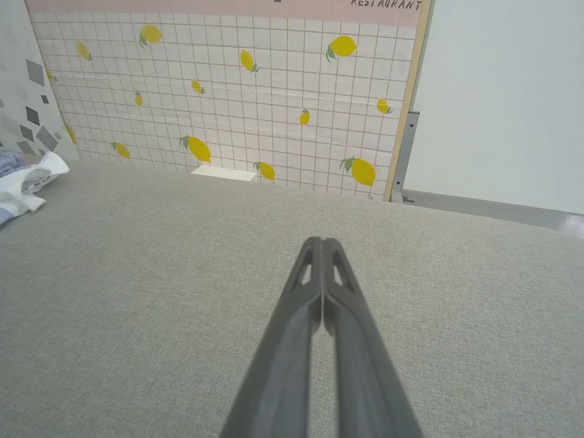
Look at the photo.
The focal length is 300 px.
1. Estimate depth: pixel (378, 299).
A. 158 millimeters
B. 296 millimeters
B
2. Distance of pixel (64, 406) from the lens?
A. 219 millimeters
B. 441 millimeters
A
3. what's the gap in depth from pixel (145, 321) to pixel (187, 85)
A. 6892 millimeters
B. 1490 millimeters
C. 3205 millimeters
D. 693 millimeters
D
4. Is pixel (291, 230) more remote from the camera than pixel (580, 216)?
A. Yes
B. No
B
5. What's the distance to pixel (232, 230) from the camera position?
A. 1155 millimeters
B. 669 millimeters
C. 387 millimeters
C
6. Please compute the straight-line distance between pixel (232, 230) and pixel (378, 299).
A. 103 millimeters
B. 197 millimeters
B
7. how far is it pixel (64, 406) to pixel (145, 321)
A. 79 millimeters
B. 45 millimeters
C. 25 millimeters
A
